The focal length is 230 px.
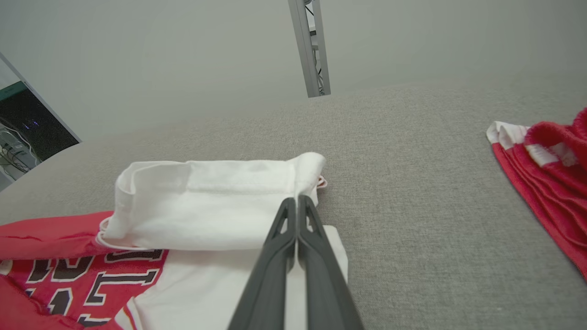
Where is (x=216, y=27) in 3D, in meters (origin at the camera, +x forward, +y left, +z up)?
(0.577, 0.198, 0.399)

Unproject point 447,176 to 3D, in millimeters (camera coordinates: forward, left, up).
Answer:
(179, -123, 5)

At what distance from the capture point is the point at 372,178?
194mm

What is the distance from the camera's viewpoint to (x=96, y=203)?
0.278m

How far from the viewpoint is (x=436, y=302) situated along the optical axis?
0.123 metres

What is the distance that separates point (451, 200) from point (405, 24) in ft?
1.743

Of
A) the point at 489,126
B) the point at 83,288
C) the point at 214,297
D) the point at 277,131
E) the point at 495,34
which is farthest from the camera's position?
the point at 495,34

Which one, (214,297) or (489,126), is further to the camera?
(489,126)

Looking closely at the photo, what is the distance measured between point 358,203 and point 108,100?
0.964 m

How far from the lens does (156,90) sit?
72.0 centimetres

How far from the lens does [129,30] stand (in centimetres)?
61.0

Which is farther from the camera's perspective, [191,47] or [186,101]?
[186,101]

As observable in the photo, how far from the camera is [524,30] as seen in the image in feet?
1.534

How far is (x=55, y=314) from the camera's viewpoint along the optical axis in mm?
171

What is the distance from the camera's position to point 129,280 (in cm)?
17.6

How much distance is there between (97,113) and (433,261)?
110.6 centimetres

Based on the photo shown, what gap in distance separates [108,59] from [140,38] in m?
0.148

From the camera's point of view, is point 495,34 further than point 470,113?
Yes

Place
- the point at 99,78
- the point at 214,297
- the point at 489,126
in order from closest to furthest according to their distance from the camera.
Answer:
the point at 214,297 → the point at 489,126 → the point at 99,78

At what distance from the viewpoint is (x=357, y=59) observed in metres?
0.577

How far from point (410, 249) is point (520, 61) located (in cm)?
66.9

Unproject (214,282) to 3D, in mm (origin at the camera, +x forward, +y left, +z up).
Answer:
(152, 53, -67)

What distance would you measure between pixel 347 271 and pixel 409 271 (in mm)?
37
